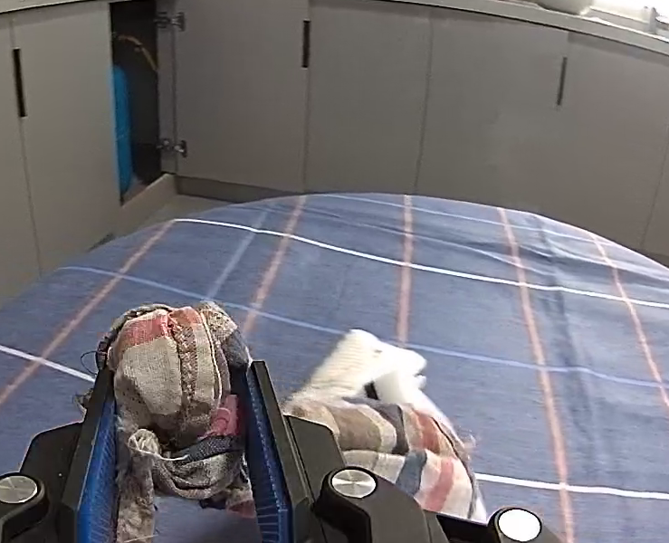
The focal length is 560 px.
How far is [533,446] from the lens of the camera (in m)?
0.263

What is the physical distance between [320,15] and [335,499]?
1.716m

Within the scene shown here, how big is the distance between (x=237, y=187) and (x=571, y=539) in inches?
71.08

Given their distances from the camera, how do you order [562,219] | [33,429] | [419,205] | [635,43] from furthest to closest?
[562,219]
[635,43]
[419,205]
[33,429]

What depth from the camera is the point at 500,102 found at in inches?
64.32

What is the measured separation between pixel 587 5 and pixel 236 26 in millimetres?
1155

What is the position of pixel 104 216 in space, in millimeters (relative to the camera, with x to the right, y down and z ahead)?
(-633, -152, 1452)

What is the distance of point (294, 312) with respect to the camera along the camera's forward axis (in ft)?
1.112

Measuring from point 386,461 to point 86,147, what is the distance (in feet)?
4.422

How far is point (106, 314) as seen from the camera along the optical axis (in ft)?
0.987

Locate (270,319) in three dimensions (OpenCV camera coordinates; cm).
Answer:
(-3.8, 2.8, 33.0)

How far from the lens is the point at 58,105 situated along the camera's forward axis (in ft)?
3.682

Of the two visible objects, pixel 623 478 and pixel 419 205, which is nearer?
pixel 623 478

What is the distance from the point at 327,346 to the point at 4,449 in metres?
0.181

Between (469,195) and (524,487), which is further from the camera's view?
(469,195)

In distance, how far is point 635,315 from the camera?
375 millimetres

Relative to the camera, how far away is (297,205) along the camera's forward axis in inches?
18.15

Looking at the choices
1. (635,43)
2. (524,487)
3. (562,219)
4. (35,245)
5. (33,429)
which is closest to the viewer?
(33,429)

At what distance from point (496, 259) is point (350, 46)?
137.7cm

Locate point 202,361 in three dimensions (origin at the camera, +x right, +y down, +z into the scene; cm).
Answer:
(-2.6, 1.8, 10.8)

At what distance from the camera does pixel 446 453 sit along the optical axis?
15.8 centimetres

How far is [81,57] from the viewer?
1.172 meters

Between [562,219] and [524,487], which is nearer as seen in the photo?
[524,487]
